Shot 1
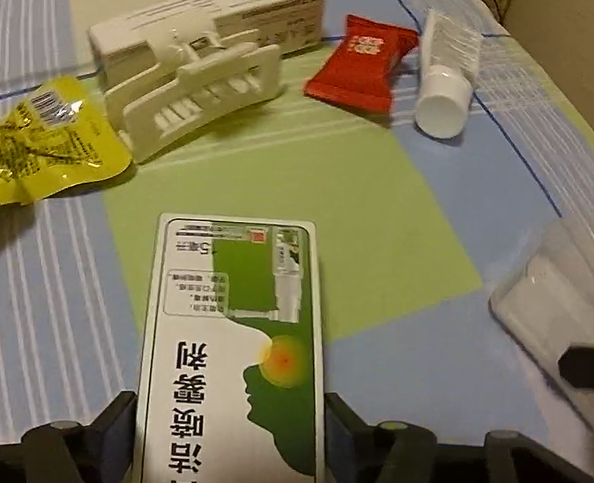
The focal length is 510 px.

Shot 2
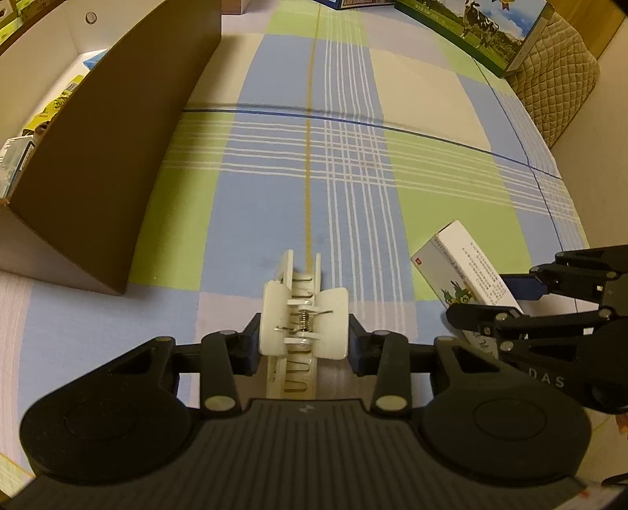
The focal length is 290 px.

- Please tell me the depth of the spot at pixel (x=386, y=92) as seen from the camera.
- around 294mm
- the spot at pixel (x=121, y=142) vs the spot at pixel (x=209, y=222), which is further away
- the spot at pixel (x=209, y=222)
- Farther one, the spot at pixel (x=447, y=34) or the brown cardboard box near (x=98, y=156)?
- the spot at pixel (x=447, y=34)
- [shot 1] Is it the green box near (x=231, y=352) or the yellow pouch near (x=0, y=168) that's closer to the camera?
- the green box
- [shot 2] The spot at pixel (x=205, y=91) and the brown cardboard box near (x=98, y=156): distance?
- around 177mm
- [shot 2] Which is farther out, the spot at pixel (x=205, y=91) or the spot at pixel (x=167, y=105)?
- the spot at pixel (x=205, y=91)
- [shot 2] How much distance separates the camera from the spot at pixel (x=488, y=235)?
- around 233mm
